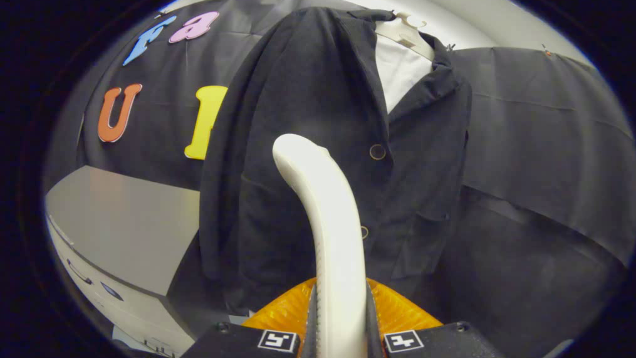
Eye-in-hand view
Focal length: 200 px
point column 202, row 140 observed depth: 630 millimetres
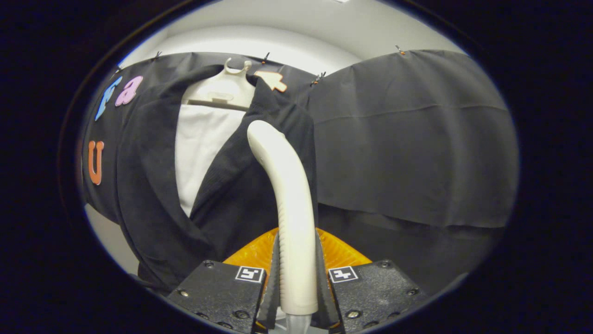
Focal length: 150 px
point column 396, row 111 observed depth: 360 millimetres
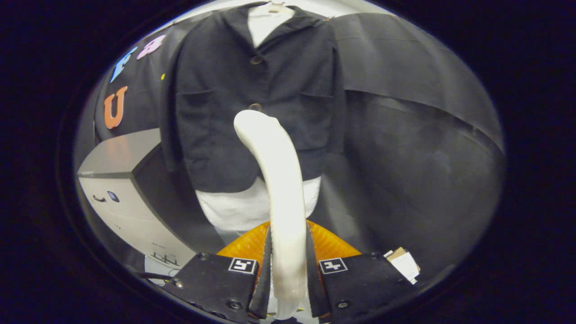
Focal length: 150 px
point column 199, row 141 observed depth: 225 millimetres
